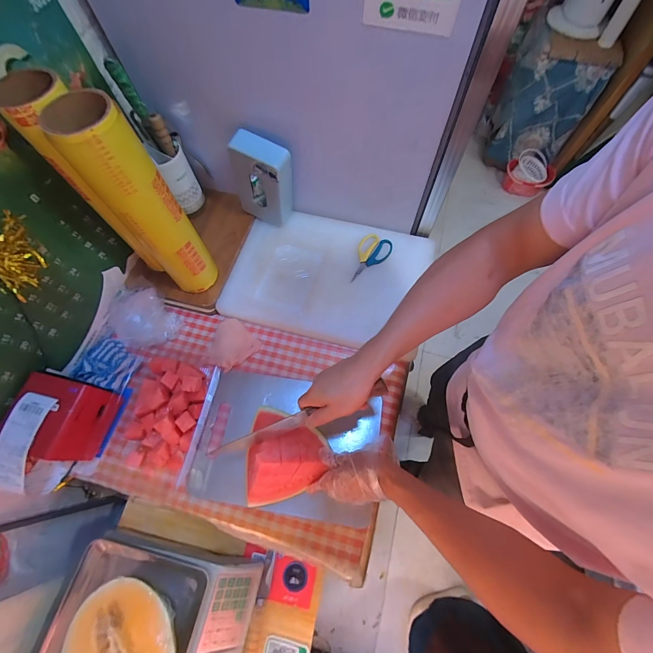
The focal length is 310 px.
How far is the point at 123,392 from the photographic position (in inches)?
25.03

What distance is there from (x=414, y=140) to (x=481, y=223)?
181.2cm

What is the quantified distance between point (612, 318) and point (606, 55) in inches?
78.79

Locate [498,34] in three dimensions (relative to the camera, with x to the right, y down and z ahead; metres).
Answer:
(0.231, -0.392, 0.422)

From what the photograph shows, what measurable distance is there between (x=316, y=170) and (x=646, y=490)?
0.709 meters

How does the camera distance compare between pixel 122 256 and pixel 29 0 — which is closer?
pixel 29 0

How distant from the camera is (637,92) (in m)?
1.424

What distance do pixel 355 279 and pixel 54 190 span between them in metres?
0.579

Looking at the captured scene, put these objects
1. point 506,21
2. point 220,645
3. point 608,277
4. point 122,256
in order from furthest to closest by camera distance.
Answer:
point 122,256 → point 220,645 → point 506,21 → point 608,277

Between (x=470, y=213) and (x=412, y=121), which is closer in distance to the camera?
(x=412, y=121)

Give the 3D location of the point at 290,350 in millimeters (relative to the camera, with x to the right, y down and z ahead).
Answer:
(-76, 52, 672)

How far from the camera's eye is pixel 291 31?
489mm

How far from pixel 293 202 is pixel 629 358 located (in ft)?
2.340

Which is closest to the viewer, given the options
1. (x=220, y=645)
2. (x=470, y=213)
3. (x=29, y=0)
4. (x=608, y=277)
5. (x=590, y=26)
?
(x=608, y=277)

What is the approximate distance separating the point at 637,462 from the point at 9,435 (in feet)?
2.518

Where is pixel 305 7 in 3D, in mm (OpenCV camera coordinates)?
(-30, -457, 451)

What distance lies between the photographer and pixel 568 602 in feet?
0.880

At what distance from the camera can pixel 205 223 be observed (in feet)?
2.516

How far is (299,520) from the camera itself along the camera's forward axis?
21.57 inches

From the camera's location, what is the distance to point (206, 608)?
566 mm

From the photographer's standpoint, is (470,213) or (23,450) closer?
(23,450)

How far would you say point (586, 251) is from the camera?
271 millimetres

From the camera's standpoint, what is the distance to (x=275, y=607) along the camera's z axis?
637 mm
